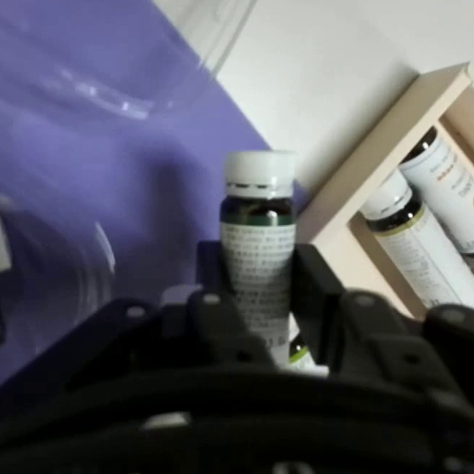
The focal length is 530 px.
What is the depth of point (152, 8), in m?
0.202
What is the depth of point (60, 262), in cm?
19.7
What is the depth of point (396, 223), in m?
0.213
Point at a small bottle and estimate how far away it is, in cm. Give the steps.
Pixel: (403, 225)
Edges: (399, 268), (445, 235)
Apparent size = √((445 - 399)² + (268 - 235)²) = 57 px
Physical size ≈ 2.3 cm
Depth = focal length × physical size / apparent size = 530 × 2.3 / 57 = 21.4 cm
